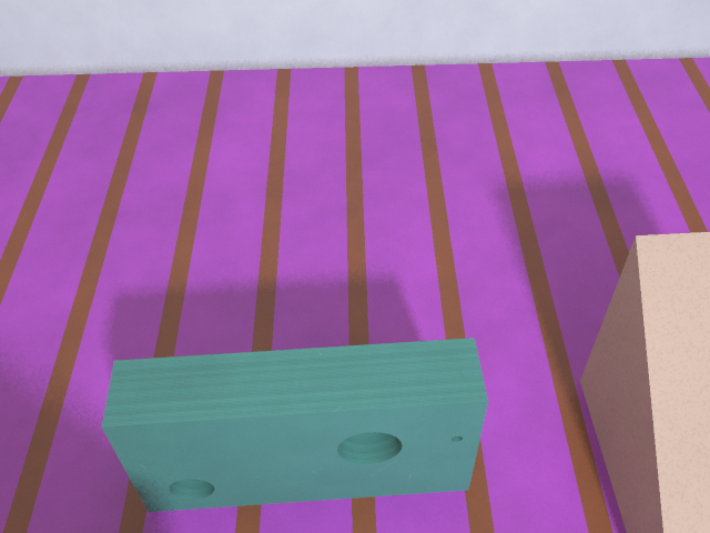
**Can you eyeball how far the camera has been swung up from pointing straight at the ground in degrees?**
42

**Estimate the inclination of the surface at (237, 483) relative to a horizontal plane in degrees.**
90

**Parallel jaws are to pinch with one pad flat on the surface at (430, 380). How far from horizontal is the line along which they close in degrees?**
90

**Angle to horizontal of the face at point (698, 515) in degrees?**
36

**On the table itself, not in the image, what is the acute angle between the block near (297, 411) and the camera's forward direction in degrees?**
87

